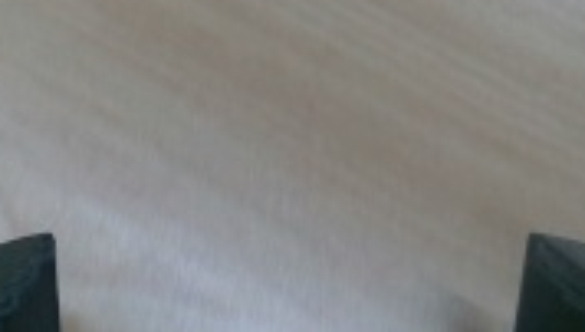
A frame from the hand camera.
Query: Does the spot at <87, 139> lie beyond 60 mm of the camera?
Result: yep
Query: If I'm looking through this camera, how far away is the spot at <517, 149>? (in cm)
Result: about 13.0 cm
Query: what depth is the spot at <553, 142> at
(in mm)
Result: about 132 mm
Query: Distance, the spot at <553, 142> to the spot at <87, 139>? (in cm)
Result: about 8.2 cm
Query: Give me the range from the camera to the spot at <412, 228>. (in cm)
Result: about 12.1 cm
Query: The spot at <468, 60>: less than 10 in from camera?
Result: yep
